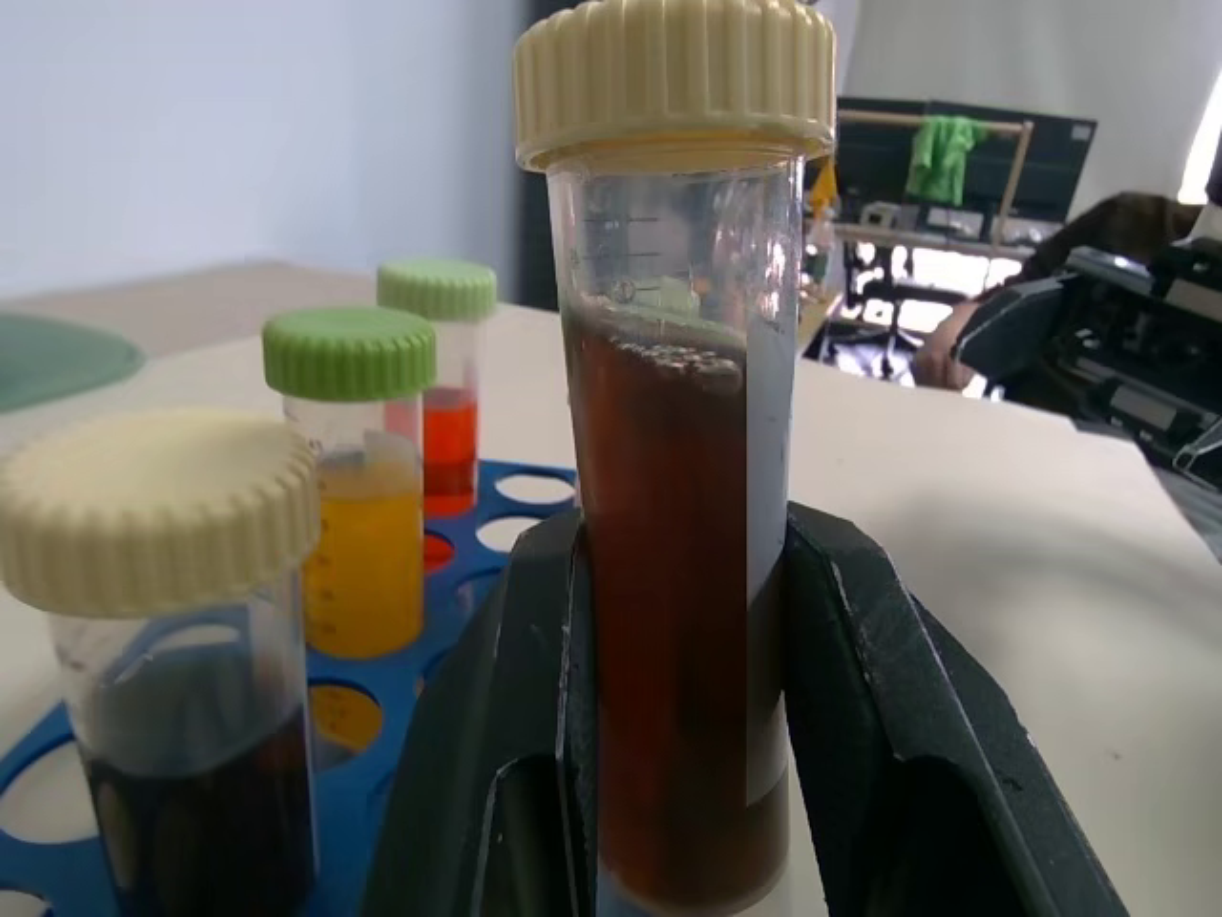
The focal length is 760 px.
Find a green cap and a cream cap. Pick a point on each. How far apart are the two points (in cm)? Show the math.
Green cap: at (350, 352), depth ≈ 14.0 cm
Cream cap: at (149, 514), depth ≈ 8.0 cm
Offset in the image plane ≈ 2.6 cm
Depth offset = 14.0 − 8.0 = 6.0 cm
Distance = √(offset in the image plane² + depth offset²) = √(2.6² + 6.0²) = 6.5 cm
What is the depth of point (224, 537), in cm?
8.3
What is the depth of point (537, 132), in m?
0.072
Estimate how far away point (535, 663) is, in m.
0.064
